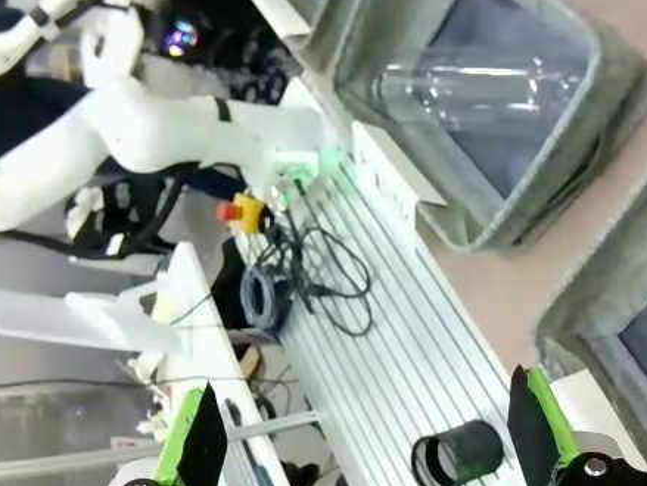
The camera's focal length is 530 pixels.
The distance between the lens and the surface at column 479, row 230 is 50.7 centimeters.
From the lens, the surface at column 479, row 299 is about 53.6 centimeters away.
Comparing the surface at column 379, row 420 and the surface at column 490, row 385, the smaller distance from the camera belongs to the surface at column 490, row 385.
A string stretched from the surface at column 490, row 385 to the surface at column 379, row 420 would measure 24.0 centimeters.
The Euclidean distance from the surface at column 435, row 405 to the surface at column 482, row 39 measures 52.0 centimeters.
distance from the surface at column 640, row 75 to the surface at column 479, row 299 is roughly 27.4 centimeters
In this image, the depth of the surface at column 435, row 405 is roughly 76.8 centimeters.
